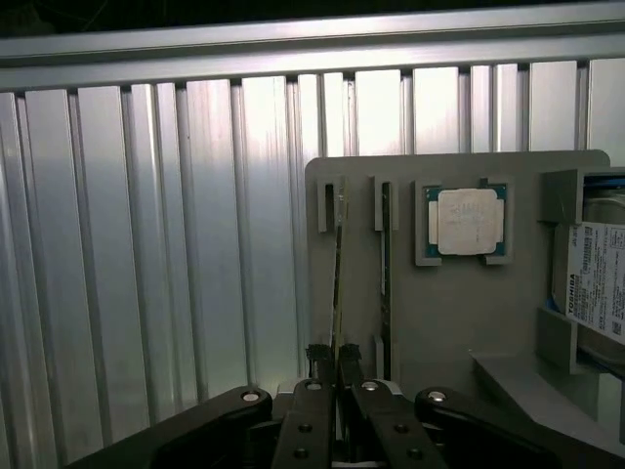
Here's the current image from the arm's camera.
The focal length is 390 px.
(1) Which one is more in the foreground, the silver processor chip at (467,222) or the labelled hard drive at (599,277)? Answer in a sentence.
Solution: The labelled hard drive is closer to the camera.
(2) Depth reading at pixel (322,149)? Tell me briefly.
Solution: Close to 27.1cm.
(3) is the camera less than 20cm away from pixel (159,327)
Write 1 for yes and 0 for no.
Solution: 0
